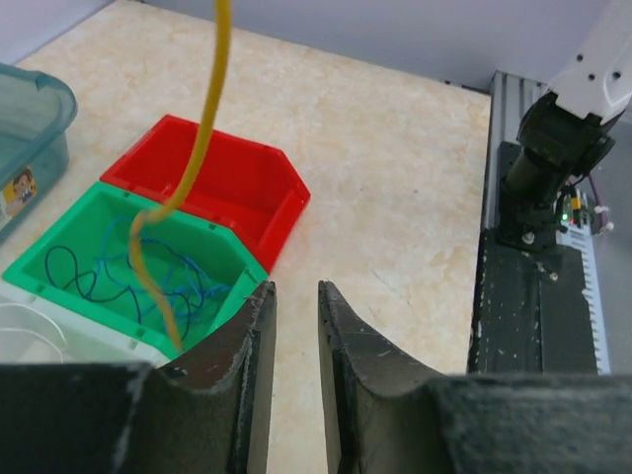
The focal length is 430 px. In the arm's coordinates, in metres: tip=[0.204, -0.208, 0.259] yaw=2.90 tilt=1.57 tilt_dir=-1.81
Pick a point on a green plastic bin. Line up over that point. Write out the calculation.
Green plastic bin: pixel (195, 239)
Going straight down, the gripper lands at: (287, 460)
Offset right in the picture: about -0.088 m
Offset up in the picture: about 0.167 m
Picture right, in the arm's axes = (cos(yaw), sin(yaw)) = (cos(2.90), sin(2.90)) = (-0.971, 0.239)
Picture up, in the arm's axes = (-sin(yaw), cos(yaw)) = (-0.239, -0.971)
Move = offset right * picture right + offset up * picture up = -0.088 * (-0.971, 0.239) + 0.167 * (-0.239, -0.971) = (0.046, -0.183) m
Goal = tip + move = (0.204, -0.208) + (0.046, -0.183) = (0.250, -0.391) m
Distance to move = sqrt(0.046^2 + (-0.183)^2) = 0.189 m
Lined up before moving (within 0.02 m)? 0.189 >= 0.02, so no
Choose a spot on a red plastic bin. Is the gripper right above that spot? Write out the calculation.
Red plastic bin: pixel (250, 193)
Going straight down, the gripper lands at: (287, 460)
Offset right in the picture: about -0.049 m
Offset up in the picture: about 0.276 m
Picture right, in the arm's axes = (cos(yaw), sin(yaw)) = (cos(2.90), sin(2.90)) = (-0.971, 0.239)
Picture up, in the arm's axes = (-sin(yaw), cos(yaw)) = (-0.239, -0.971)
Move = offset right * picture right + offset up * picture up = -0.049 * (-0.971, 0.239) + 0.276 * (-0.239, -0.971) = (-0.018, -0.280) m
Goal = tip + move = (0.204, -0.208) + (-0.018, -0.280) = (0.186, -0.488) m
Distance to move = sqrt((-0.018)^2 + (-0.280)^2) = 0.281 m
Lined up (within 0.02 m)? 0.281 >= 0.02, so no
